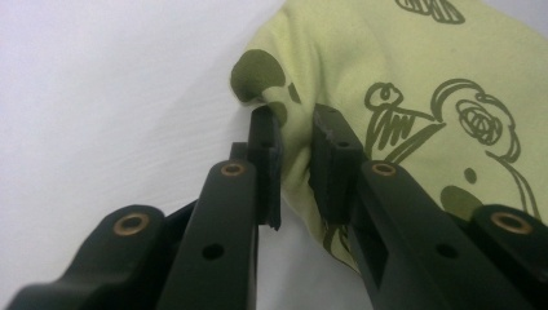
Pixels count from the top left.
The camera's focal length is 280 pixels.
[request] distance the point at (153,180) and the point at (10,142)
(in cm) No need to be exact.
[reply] Best guess: 7 cm.
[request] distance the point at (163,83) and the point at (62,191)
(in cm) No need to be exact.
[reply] Best guess: 7 cm.
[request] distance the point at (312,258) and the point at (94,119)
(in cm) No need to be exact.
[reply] Best guess: 12 cm.
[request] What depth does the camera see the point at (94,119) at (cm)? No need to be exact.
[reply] Approximately 14 cm.
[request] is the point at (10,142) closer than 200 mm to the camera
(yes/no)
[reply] Yes.
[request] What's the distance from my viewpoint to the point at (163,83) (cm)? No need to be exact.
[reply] Around 14 cm.
